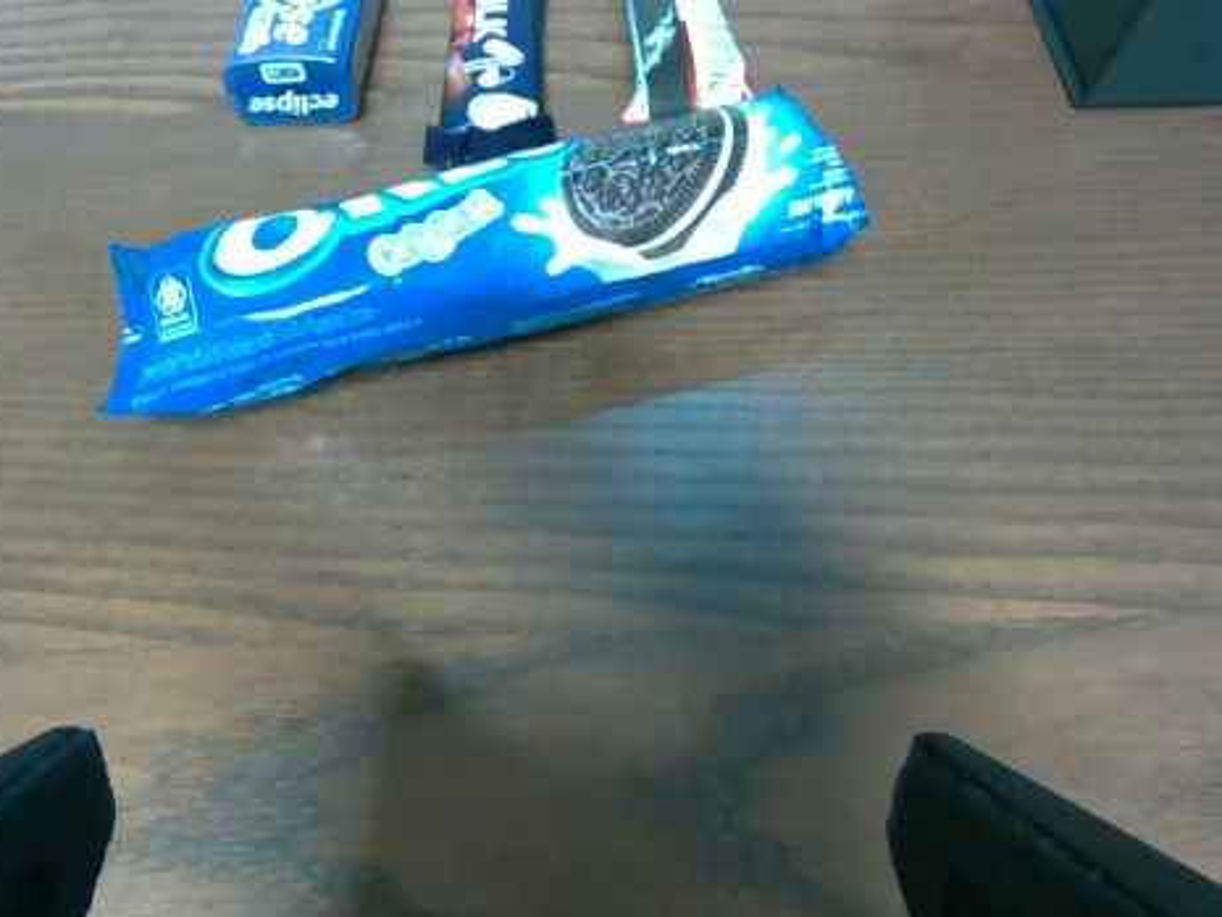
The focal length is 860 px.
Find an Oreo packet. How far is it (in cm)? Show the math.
Pixel: (487, 250)
Edge pixels: (121, 339), (848, 168)
Apparent size = √((848 - 121)² + (339 - 168)²) = 747 px
Physical size ≈ 17.2 cm
Distance = focal length × physical size / apparent size = 860 × 17.2 / 747 = 19.8 cm
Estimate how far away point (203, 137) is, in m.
0.27
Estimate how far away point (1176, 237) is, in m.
0.23
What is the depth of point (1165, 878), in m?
0.06
